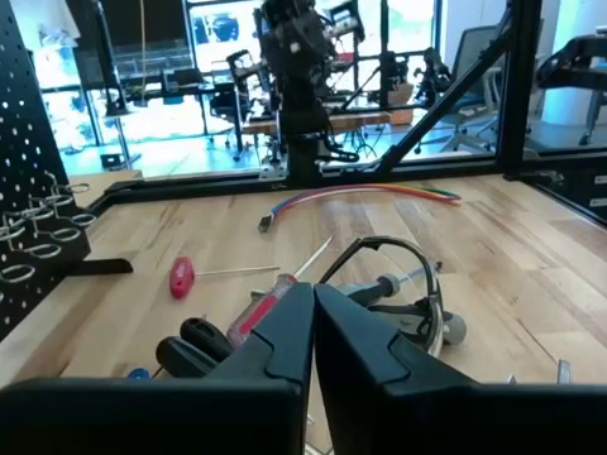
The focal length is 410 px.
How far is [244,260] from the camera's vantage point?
455 mm

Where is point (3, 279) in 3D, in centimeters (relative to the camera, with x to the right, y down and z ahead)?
(-24.2, 4.2, 31.0)

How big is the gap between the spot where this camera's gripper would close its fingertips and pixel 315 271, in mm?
317

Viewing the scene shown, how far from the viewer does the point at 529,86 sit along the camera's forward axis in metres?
0.654

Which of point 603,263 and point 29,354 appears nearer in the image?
point 29,354

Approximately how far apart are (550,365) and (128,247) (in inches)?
18.03

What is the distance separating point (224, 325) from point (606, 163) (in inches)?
26.56

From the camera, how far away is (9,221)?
35.7 cm

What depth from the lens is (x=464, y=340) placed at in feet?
1.027

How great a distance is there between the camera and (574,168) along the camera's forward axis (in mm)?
690

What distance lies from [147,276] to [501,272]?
1.175 feet

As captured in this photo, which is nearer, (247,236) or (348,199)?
(247,236)

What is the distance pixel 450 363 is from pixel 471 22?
3.902 metres

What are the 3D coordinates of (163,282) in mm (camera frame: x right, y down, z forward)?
(-148, 58, 423)

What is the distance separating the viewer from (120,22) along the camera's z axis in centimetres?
317.7

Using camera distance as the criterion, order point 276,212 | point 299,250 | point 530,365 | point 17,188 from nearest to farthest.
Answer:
point 530,365 → point 17,188 → point 299,250 → point 276,212

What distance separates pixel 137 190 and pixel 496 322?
0.607m

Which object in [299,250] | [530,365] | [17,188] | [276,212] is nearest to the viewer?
[530,365]

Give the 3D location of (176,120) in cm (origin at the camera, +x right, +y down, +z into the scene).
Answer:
(-111.8, -93.5, 353.5)

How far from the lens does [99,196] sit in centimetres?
69.4

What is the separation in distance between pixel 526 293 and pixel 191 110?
11.551 ft

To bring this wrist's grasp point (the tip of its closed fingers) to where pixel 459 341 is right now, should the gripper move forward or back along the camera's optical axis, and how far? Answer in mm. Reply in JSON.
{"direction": "forward", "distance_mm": 201}

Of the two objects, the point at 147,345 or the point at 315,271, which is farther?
the point at 315,271

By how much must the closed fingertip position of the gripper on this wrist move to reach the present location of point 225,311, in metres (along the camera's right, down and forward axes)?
(-0.073, 0.055, 0.256)

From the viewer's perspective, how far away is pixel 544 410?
36 mm

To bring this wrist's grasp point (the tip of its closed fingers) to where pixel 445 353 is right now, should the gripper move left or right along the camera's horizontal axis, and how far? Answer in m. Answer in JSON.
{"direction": "right", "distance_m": 0.101}

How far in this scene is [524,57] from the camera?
0.641 meters
